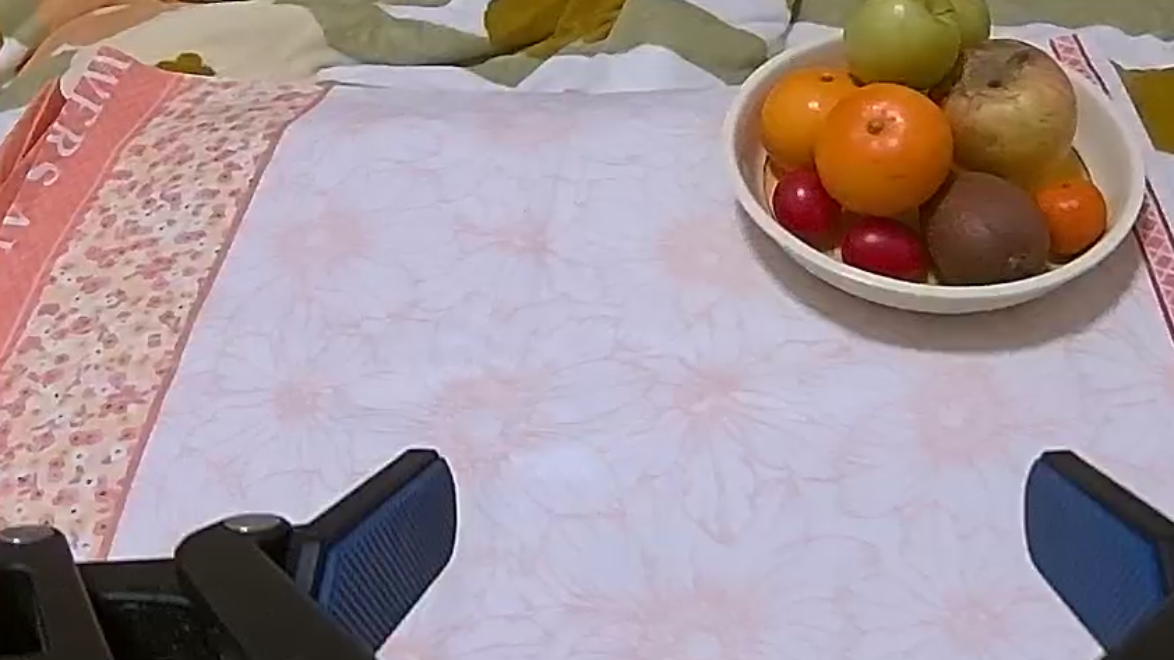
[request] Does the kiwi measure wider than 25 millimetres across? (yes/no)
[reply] Yes.
